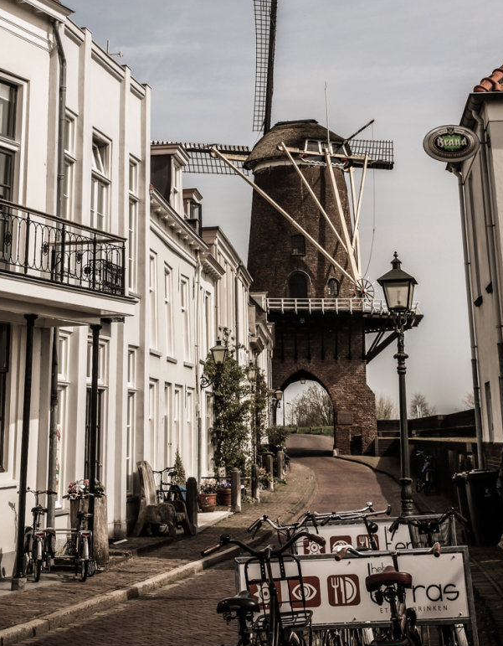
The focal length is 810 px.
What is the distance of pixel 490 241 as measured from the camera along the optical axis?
15.6 m

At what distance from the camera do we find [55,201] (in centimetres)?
1243

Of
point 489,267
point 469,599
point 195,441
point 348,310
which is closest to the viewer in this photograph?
point 469,599

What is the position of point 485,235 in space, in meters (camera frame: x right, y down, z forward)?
(4.87, -1.83, 16.85)

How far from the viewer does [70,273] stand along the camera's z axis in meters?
12.9

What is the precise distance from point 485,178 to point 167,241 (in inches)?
313

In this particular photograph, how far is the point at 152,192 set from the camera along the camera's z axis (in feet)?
59.5

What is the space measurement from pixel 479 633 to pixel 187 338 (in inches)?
630

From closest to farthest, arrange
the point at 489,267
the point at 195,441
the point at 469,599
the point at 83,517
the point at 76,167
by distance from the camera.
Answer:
the point at 469,599 < the point at 83,517 < the point at 76,167 < the point at 489,267 < the point at 195,441

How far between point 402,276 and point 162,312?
887 centimetres

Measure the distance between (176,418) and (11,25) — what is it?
1144 centimetres

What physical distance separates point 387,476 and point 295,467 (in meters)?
7.06

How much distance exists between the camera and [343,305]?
51490 mm

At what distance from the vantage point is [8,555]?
1107 cm

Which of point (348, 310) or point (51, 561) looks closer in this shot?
point (51, 561)

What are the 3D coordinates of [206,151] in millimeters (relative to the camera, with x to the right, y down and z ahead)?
(-3145, -11940, 56405)

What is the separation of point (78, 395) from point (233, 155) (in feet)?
148

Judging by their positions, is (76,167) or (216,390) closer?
(76,167)

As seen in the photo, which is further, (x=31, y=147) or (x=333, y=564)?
(x=31, y=147)

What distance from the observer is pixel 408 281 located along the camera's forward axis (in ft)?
39.1

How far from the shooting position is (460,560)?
5.44m

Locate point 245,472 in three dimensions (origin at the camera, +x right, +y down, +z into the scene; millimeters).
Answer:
(-188, 4796, 25956)

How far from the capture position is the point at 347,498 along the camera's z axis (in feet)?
77.0
